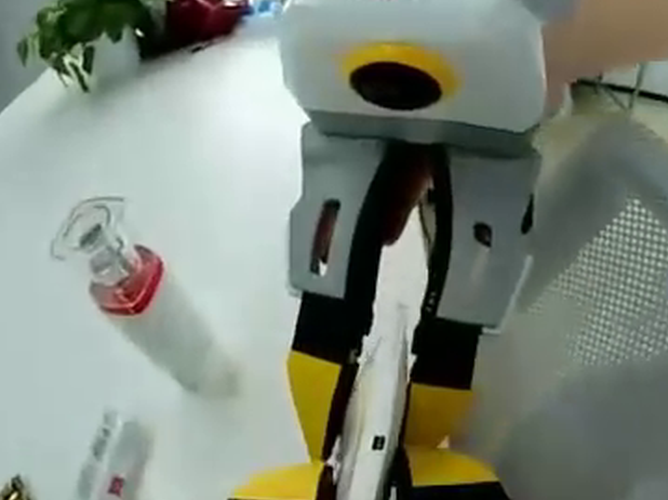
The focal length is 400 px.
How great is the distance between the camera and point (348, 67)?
0.287 feet

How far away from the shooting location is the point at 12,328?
0.328m

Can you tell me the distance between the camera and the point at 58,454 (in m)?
0.239

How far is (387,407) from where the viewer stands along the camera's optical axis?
0.109 m

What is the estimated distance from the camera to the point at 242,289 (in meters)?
0.334

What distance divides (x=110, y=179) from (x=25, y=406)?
1.048 ft

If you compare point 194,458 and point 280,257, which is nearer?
point 194,458

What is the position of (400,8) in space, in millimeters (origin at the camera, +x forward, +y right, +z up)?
(71, 14, 51)

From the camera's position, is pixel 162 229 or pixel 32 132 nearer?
pixel 162 229

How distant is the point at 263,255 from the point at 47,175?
1.519 feet

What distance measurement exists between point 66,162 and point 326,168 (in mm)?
604

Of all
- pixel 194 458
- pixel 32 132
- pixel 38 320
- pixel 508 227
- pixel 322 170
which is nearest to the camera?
pixel 508 227

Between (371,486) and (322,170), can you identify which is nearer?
(371,486)

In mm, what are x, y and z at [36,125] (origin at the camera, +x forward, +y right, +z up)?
(696, -697, 301)

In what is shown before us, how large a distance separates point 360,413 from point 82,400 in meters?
0.287

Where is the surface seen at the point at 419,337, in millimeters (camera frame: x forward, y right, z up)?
(130, 29, -30)

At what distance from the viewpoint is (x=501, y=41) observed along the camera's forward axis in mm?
74

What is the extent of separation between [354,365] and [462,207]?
6.9 cm

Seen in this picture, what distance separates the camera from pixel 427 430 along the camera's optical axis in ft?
0.406

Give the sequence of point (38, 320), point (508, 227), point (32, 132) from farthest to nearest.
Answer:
point (32, 132), point (38, 320), point (508, 227)

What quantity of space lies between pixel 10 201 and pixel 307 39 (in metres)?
0.683

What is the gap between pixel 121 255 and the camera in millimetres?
174

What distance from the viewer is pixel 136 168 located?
18.94 inches
